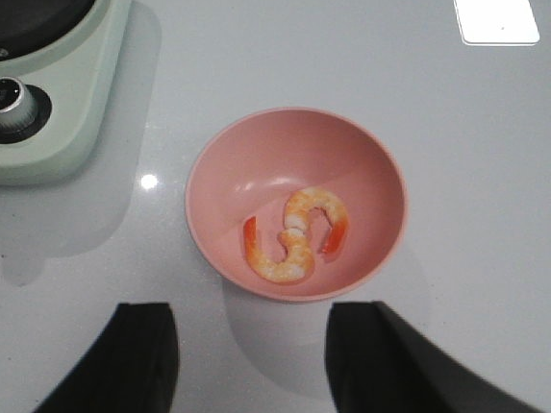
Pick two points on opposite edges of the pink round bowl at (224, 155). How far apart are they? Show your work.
Real size ≈ 12.9 cm
Edges: (186, 205), (406, 205)
Apparent size = 406 - 186 = 220 px
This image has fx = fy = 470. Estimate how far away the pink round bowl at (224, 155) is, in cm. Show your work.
Depth = focal length · real size / apparent size = 470 · 12.9 / 220 = 27.6 cm
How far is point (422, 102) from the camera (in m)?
0.387
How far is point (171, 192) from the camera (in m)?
0.361
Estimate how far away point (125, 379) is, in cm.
8.1
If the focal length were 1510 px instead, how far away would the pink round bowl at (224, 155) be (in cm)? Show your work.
Depth = focal length · real size / apparent size = 1510 · 12.9 / 220 = 88.5 cm
